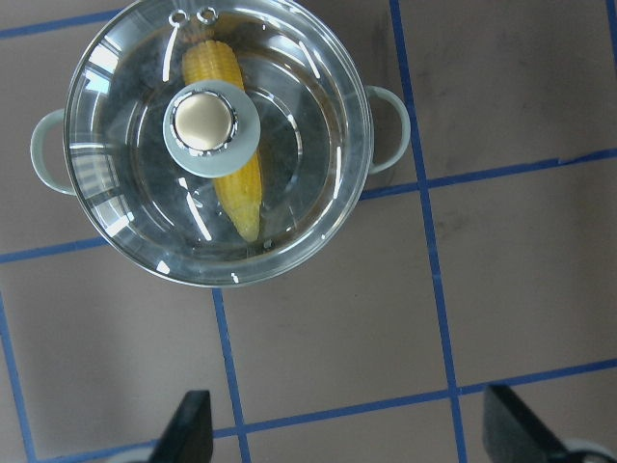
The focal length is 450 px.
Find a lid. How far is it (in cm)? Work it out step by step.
Position in the image: (232, 60)
Edge pixels: (65, 143), (371, 143)
Size in pixels = 371 − 65 = 306 px
True size ≈ 23.9 cm
Distance = focal length × true size ÷ size in pixels = 450 × 23.9 ÷ 306 = 35.1 cm
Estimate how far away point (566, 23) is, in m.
0.483
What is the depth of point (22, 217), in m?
0.481
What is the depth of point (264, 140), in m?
0.428
